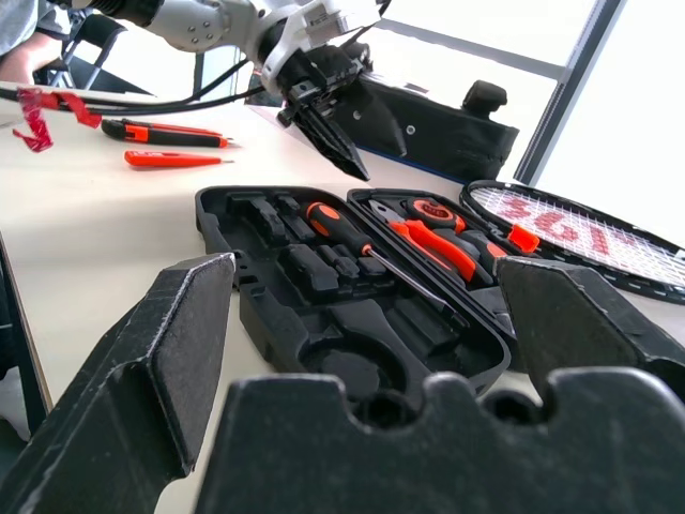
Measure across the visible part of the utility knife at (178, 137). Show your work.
Physical size ~ 14.6 cm
Endpoints: (101, 127), (230, 144)
Apparent size = sqrt((230 - 101)**2 + (144 - 127)**2) = 130 px
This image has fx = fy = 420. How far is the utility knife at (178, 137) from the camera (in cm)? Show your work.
Distance = focal length * physical size / apparent size = 420 * 14.6 / 130 = 47.2 cm
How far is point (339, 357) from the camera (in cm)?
22.7
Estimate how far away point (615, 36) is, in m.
0.678
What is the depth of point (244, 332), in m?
0.240
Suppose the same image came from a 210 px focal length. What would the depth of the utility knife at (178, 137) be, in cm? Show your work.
Distance = focal length * physical size / apparent size = 210 * 14.6 / 130 = 23.6 cm
